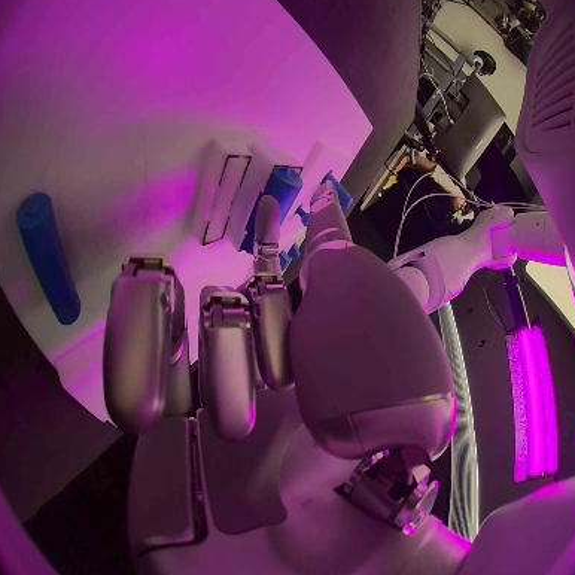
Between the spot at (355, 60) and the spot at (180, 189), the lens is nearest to the spot at (180, 189).
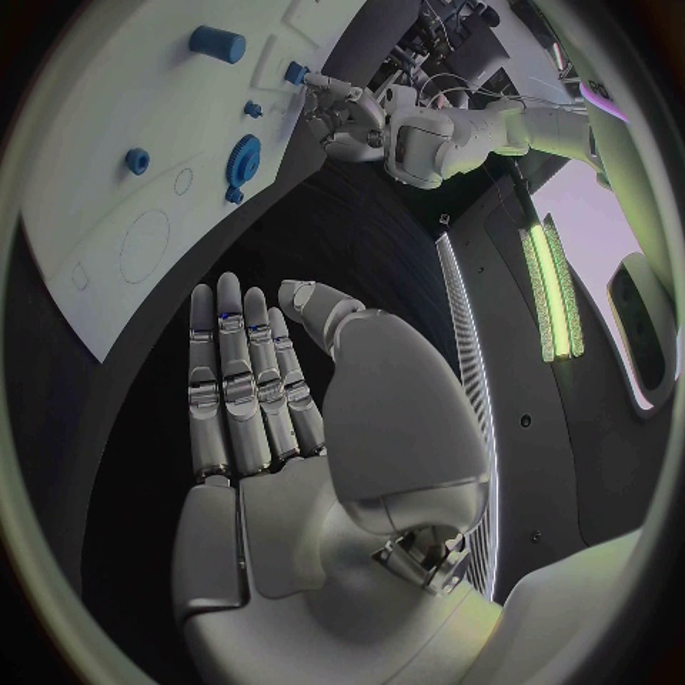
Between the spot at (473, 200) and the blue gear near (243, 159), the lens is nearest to the blue gear near (243, 159).
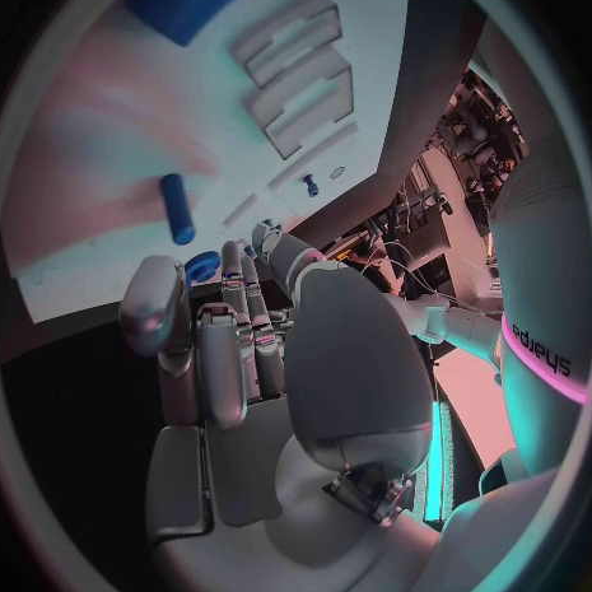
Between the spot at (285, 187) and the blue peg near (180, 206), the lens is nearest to the blue peg near (180, 206).
